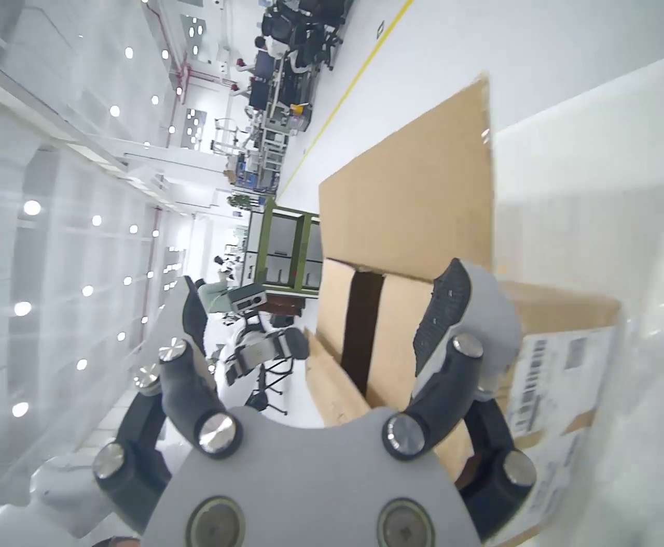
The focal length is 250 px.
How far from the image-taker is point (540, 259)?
0.248 metres

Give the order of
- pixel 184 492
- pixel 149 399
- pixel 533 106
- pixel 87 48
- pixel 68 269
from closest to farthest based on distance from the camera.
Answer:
pixel 184 492
pixel 149 399
pixel 533 106
pixel 87 48
pixel 68 269

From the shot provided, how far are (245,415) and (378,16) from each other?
121.89 inches

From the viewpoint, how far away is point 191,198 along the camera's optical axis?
658.3 cm

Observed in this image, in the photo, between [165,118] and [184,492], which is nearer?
[184,492]

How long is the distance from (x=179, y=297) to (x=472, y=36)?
5.590 ft

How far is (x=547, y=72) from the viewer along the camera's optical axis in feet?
2.529

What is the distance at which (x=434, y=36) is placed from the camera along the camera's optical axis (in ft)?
4.549

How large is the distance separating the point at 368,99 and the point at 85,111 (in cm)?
506.4

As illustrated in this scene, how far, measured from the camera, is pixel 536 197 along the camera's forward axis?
0.257 meters

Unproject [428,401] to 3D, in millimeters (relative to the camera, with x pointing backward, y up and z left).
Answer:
(-65, -37, -28)

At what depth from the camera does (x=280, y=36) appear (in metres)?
3.339

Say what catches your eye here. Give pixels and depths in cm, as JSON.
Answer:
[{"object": "box", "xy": [410, 207], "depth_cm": 18.8}]

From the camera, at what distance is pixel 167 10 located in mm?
4734

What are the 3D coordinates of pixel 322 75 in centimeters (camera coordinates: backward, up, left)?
(-381.3, 299.1, 2.3)

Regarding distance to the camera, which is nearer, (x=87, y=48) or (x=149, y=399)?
(x=149, y=399)

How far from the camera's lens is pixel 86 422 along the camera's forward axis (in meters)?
4.692

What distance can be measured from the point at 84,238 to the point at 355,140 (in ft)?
18.626
